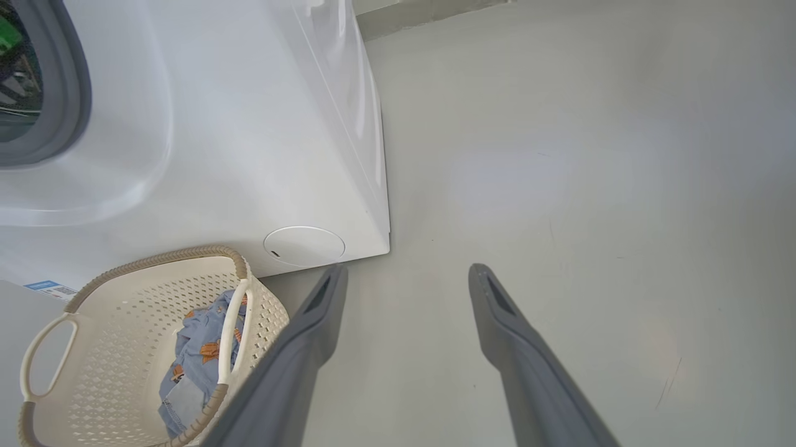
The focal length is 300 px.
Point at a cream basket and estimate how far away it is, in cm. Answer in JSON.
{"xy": [124, 298], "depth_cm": 41.9}
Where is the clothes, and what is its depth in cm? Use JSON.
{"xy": [199, 347], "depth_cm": 40.9}
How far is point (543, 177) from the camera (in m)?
0.474
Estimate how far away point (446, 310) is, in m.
0.396
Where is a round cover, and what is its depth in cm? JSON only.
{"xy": [304, 247], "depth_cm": 41.7}
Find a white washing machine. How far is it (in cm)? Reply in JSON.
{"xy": [218, 123], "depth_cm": 25.1}
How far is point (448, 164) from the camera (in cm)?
53.9
